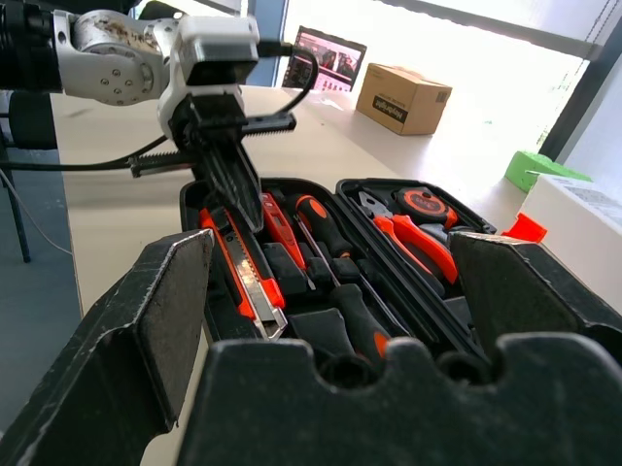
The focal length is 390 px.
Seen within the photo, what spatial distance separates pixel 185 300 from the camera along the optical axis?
0.08 meters

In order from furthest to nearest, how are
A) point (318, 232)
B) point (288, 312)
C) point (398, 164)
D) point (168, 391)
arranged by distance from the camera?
point (398, 164) → point (318, 232) → point (288, 312) → point (168, 391)

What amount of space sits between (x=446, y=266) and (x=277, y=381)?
0.29m

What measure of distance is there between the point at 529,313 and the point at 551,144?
0.78 meters

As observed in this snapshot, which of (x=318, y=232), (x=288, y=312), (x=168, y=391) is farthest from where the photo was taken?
(x=318, y=232)

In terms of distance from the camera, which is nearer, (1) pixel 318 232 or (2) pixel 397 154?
(1) pixel 318 232

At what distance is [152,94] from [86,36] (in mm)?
57

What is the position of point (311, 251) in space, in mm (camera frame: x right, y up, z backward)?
(5, -17, -305)

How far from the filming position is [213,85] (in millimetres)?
259

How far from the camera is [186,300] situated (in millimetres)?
79

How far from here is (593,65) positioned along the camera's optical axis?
64.7 cm

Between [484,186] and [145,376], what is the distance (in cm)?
58.7

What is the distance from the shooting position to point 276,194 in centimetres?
34.6

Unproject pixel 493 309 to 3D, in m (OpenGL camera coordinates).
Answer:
(0.039, -0.017, -0.080)

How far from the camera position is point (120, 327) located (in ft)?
0.19

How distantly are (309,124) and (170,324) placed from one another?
59.0 cm

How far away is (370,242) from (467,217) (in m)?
0.16

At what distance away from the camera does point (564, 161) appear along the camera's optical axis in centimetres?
69.0

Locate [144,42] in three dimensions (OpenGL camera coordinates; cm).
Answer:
(-11.8, 13.8, -28.0)

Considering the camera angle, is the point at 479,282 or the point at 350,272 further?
the point at 350,272

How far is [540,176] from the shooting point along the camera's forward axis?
39.2 cm

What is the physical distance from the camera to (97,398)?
55 millimetres

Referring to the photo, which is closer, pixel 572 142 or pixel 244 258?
pixel 244 258
